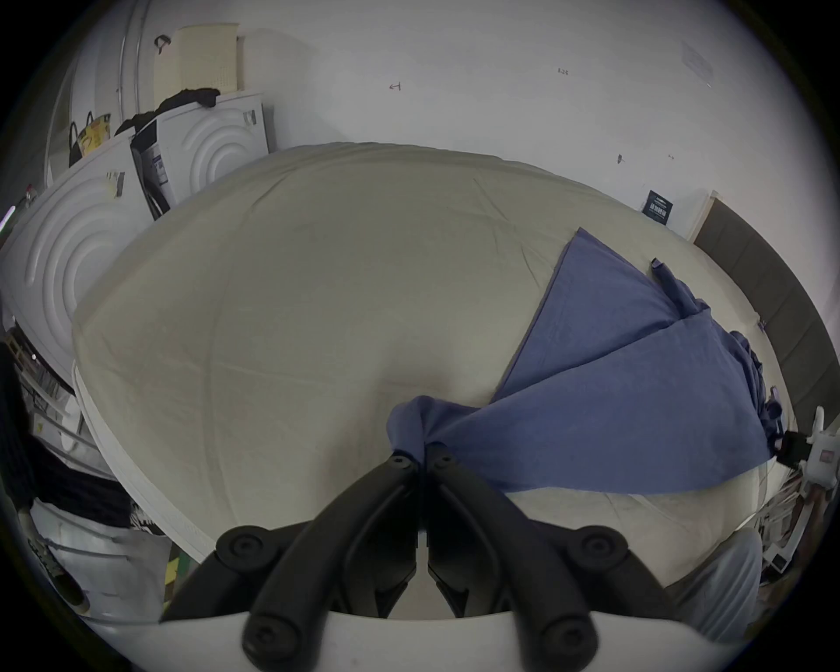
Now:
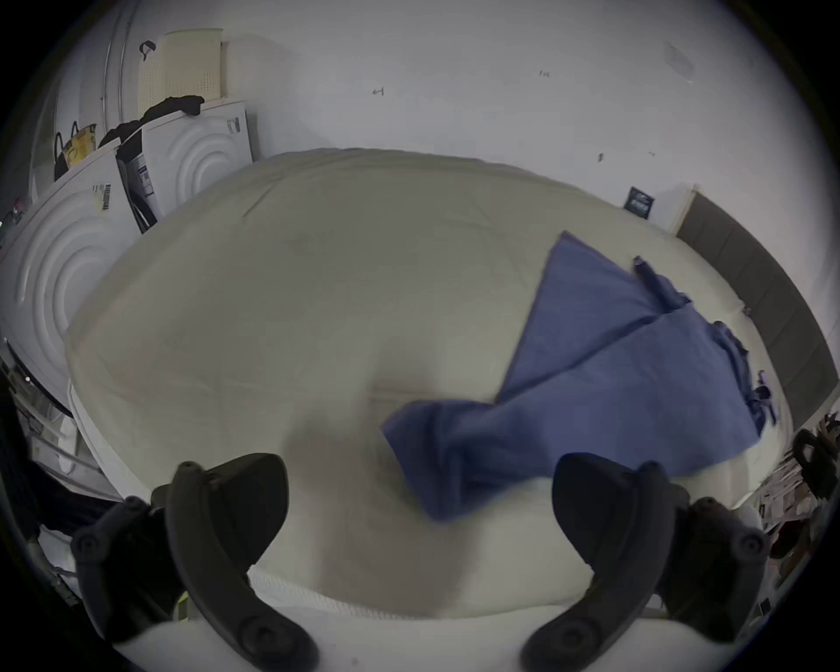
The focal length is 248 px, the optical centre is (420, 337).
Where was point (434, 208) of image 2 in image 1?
[445, 201]
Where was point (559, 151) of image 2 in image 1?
[577, 153]
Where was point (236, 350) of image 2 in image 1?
[232, 332]
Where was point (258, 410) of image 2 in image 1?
[246, 393]
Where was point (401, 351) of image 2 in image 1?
[398, 340]
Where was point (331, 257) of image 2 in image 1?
[336, 244]
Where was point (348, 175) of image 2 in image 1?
[362, 167]
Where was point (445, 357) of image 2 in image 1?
[444, 349]
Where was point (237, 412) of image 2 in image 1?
[225, 394]
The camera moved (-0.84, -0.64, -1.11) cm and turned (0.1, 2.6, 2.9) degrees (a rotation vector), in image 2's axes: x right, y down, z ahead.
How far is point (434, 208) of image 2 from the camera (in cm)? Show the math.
Match in image 1: (445, 201)
Lens distortion: too large to triangulate
Depth by eye ≈ 31.1 cm
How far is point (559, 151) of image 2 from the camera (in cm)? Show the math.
Match in image 1: (577, 153)
Lens distortion: too large to triangulate
Depth by eye ≈ 73.6 cm
